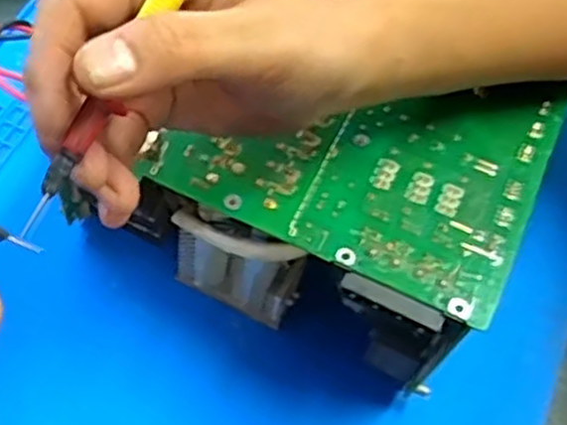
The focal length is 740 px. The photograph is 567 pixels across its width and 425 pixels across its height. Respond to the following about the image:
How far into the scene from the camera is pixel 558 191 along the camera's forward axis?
474 mm

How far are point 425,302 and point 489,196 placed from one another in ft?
0.191

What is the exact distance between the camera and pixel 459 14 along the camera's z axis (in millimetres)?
300

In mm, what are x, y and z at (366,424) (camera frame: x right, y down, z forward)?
(38, 108, 409)

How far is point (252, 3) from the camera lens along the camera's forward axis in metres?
0.236

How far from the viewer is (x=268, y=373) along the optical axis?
415mm

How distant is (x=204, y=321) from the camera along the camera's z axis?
0.419 metres

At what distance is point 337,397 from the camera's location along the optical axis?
1.352ft

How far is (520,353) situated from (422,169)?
14.3 centimetres

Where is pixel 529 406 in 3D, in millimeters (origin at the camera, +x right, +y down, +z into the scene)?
(118, 97, 423)

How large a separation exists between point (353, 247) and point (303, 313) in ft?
0.338

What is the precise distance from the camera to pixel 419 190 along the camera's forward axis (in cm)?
34.2

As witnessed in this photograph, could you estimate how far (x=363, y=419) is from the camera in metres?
0.409

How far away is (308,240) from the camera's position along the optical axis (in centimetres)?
32.4

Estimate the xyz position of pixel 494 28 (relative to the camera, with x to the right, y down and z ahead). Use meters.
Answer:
(0.077, -0.071, 0.307)
